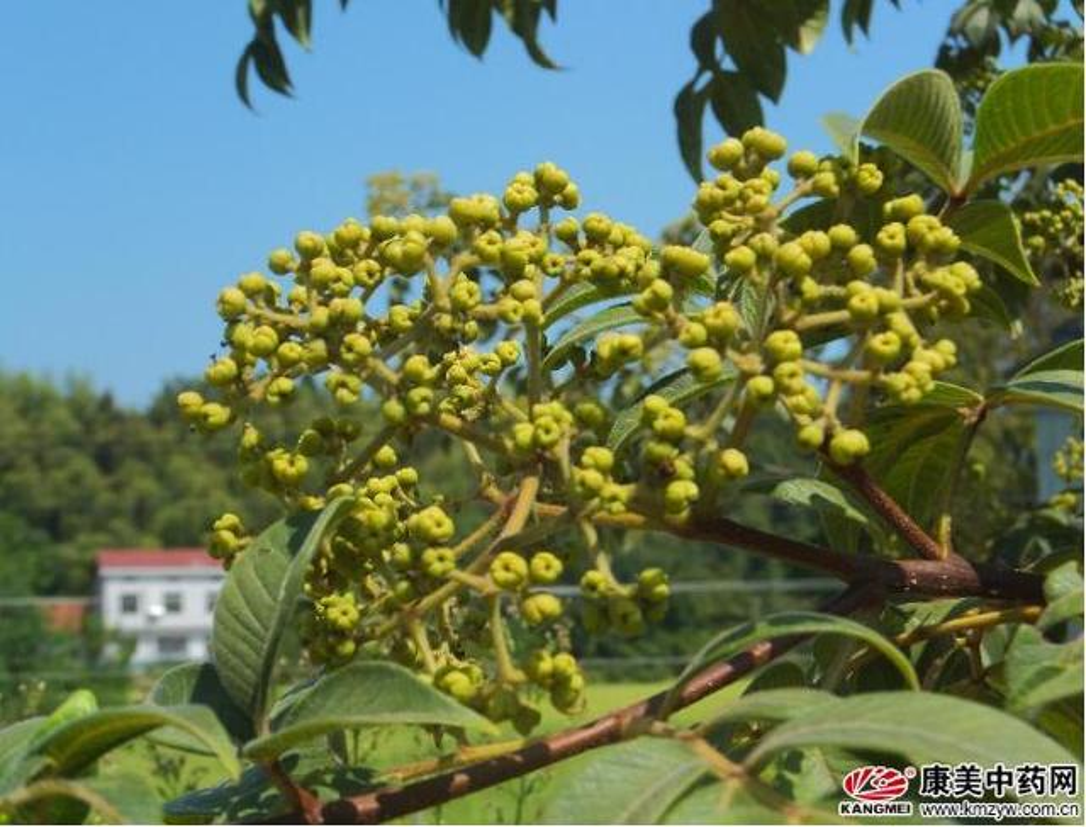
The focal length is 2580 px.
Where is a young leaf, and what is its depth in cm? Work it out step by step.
Pixel: (915, 732)
Edge pixels: (766, 736), (1074, 759)
Span in the image = √((1074 - 766)² + (759 - 736)²) = 309 px
Actual span ≈ 4.0 cm
Distance = focal length × actual span / span in the image = 2580 × 4.0 / 309 = 33.4 cm
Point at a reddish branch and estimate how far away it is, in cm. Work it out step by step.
Pixel: (890, 511)
Edge pixels: (828, 462), (942, 559)
Span in the image = √((942 - 828)² + (559 - 462)²) = 150 px
Actual span ≈ 2.4 cm
Distance = focal length × actual span / span in the image = 2580 × 2.4 / 150 = 41.3 cm
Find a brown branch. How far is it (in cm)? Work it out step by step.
Pixel: (845, 564)
Edge pixels: (537, 506), (1042, 595)
Span in the image = √((1042 - 537)² + (595 - 506)²) = 513 px
Actual span ≈ 7.9 cm
Distance = focal length × actual span / span in the image = 2580 × 7.9 / 513 = 39.7 cm
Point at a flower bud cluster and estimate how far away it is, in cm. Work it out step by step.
Pixel: (565, 415)
Edge pixels: (212, 537), (952, 238)
Span in the image = √((952 - 212)² + (537 - 238)²) = 798 px
Actual span ≈ 11.9 cm
Distance = focal length × actual span / span in the image = 2580 × 11.9 / 798 = 38.5 cm
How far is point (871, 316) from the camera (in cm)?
37.3
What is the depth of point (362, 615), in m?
0.380
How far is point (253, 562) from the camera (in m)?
0.373
